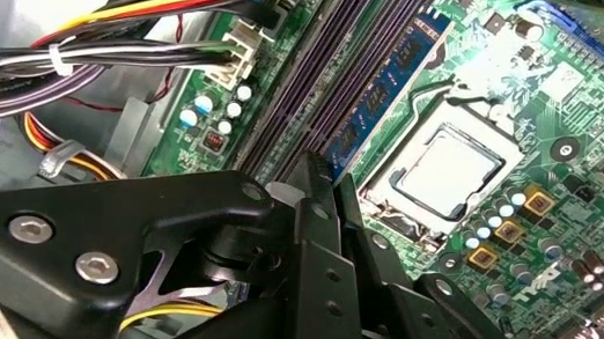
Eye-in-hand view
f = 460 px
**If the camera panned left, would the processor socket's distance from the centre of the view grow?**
Yes.

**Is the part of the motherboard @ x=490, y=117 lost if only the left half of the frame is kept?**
Yes.

